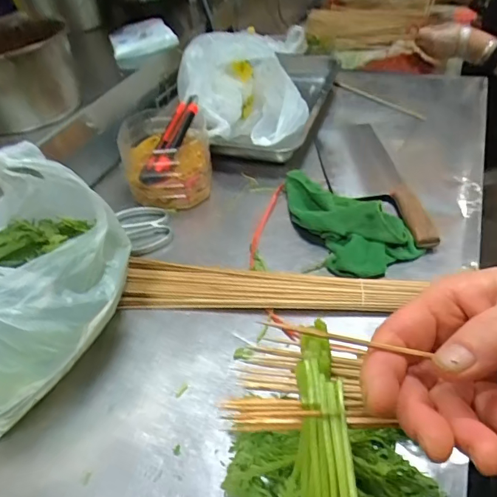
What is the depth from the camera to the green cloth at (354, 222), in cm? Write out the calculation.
Opposite edges: (296, 170), (378, 278)
True size across the line of sight ≈ 18.6 cm
Apparent size = √((378 − 296)² + (278 − 170)²) = 136 px
Focal length ≈ 450 px
Distance from the camera = focal length × true size ÷ apparent size = 450 × 18.6 ÷ 136 = 61.5 cm
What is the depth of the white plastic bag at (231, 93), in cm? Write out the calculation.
Opposite edges: (178, 95), (301, 95)
True size across the line of sight ≈ 21.8 cm
Apparent size = 301 − 178 = 123 px
Distance from the camera = focal length × true size ÷ apparent size = 450 × 21.8 ÷ 123 = 79.8 cm
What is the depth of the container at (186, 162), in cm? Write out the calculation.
Opposite edges: (157, 109), (157, 207)
True size across the line of sight ≈ 15.6 cm
Apparent size = 207 − 109 = 98 px
Distance from the camera = focal length × true size ÷ apparent size = 450 × 15.6 ÷ 98 = 71.6 cm
